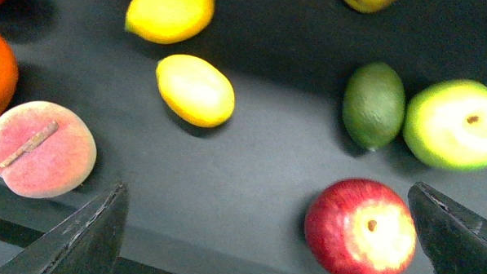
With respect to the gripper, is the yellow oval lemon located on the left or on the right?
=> Left
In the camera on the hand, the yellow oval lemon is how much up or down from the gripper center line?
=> Up: 1.0 cm
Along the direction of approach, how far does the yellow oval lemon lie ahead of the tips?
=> 24.3 cm
